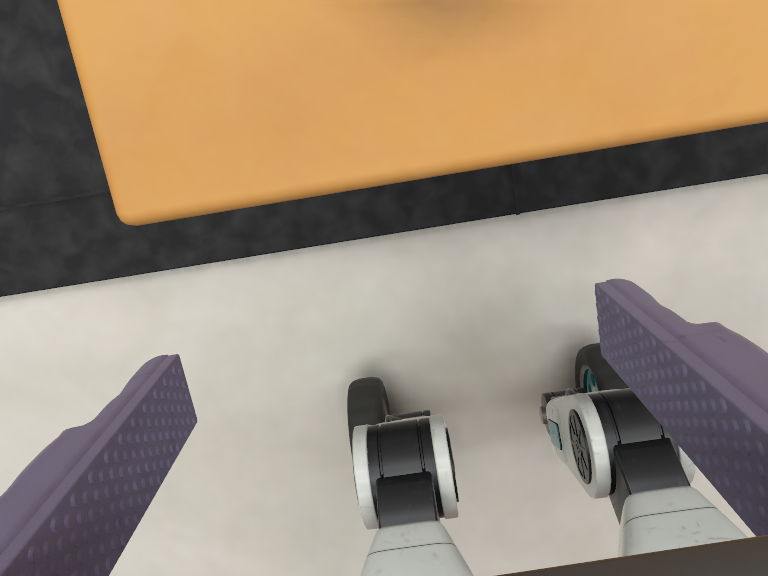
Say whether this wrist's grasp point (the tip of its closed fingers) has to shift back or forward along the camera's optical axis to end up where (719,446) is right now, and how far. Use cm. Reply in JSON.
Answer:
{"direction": "back", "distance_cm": 7.9}

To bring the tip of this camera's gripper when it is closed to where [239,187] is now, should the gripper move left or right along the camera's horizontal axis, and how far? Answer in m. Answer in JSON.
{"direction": "left", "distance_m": 0.070}

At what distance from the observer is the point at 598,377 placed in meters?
1.028

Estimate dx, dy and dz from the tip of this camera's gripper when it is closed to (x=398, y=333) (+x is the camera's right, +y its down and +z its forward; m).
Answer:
(0.024, 0.060, 0.975)

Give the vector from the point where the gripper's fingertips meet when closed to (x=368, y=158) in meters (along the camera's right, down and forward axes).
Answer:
(-0.009, -0.081, 0.103)

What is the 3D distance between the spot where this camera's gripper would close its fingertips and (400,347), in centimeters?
98.6

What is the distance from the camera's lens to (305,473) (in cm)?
126.2

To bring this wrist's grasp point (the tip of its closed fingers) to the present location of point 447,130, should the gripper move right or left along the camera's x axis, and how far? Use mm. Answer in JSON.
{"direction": "right", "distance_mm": 27}

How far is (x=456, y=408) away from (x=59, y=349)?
28.64 inches

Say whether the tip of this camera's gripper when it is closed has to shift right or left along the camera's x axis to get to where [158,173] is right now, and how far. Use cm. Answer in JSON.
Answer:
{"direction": "left", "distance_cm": 10.8}

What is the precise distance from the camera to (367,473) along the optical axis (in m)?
0.728

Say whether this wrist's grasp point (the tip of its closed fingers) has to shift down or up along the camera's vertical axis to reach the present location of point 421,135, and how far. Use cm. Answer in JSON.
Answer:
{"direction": "up", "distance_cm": 9.1}

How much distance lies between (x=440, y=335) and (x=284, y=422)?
334 millimetres

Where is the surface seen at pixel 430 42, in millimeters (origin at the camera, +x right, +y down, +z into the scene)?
(21, -109, 296)

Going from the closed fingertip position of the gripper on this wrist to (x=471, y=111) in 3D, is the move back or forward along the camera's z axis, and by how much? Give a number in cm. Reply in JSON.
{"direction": "forward", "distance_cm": 9.6}

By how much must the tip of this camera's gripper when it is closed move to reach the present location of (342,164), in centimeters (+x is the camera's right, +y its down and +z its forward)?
(-2.1, -7.8, 10.3)

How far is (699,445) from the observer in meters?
0.140

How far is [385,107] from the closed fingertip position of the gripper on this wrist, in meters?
0.141

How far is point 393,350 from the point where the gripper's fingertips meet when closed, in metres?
0.988

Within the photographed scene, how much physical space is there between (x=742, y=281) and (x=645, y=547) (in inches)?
27.64
